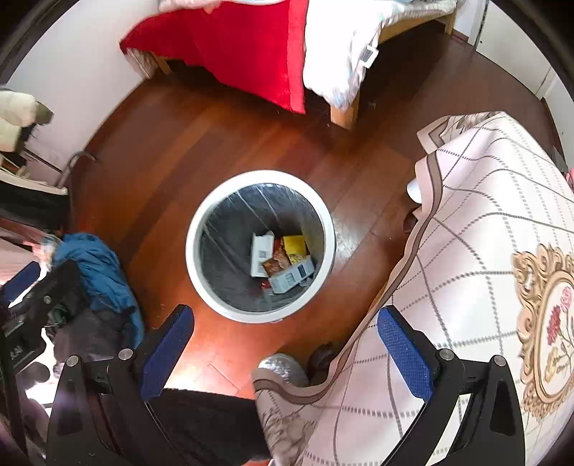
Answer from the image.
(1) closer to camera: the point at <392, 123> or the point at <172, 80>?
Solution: the point at <392, 123>
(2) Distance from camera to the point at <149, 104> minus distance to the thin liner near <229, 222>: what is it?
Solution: approx. 51.7 cm
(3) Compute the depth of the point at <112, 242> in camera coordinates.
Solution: approx. 74.9 cm
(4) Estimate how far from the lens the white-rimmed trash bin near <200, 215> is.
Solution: approx. 37.6 cm
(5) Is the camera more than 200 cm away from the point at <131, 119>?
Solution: no
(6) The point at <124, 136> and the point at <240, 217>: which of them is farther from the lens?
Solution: the point at <124, 136>
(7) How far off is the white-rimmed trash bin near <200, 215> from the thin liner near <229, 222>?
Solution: approx. 8.0 cm
